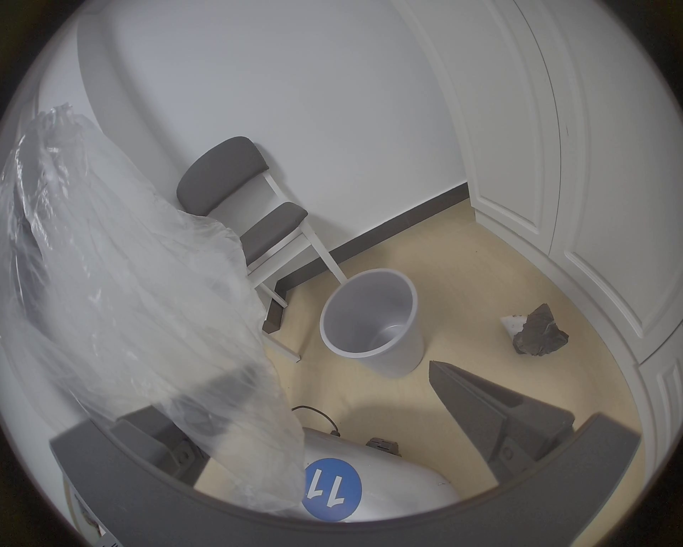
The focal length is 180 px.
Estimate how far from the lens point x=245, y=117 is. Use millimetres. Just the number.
546
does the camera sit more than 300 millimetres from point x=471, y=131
yep
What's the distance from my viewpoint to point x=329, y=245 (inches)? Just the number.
37.6
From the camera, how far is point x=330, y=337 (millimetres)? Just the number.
403
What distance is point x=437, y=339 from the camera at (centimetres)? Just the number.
48.6
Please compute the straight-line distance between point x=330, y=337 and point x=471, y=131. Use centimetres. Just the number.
73.3
